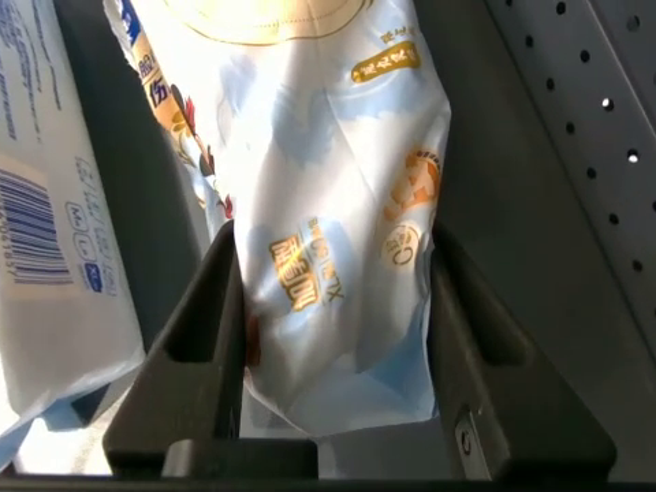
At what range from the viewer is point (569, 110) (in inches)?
8.90

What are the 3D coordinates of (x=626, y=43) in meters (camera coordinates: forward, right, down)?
(0.192, 0.123, -0.084)

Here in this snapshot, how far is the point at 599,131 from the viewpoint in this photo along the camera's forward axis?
218mm

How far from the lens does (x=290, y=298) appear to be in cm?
9.6

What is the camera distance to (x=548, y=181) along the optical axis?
0.239 meters

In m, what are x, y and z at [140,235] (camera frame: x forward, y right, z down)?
(0.191, -0.083, -0.004)

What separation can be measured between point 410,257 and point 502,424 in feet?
0.126

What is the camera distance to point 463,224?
22.8 centimetres

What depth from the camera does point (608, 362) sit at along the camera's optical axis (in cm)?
23.2

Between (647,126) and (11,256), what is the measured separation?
0.779 feet

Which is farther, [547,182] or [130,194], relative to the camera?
[547,182]

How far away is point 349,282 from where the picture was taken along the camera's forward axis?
9.5 cm

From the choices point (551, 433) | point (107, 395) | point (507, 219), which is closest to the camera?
point (551, 433)

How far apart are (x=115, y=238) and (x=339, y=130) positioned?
0.116 metres

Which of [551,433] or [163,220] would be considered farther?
[163,220]

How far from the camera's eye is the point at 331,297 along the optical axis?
0.310ft

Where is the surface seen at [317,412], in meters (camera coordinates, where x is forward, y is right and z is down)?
(0.106, -0.003, 0.039)

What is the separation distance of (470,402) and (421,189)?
45mm

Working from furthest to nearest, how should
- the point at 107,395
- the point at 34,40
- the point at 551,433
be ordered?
the point at 107,395
the point at 34,40
the point at 551,433

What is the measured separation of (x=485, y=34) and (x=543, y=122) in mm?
56

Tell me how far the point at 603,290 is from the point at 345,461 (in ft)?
0.510

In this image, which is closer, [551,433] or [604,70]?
[551,433]

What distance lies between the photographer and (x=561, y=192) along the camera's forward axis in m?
0.239
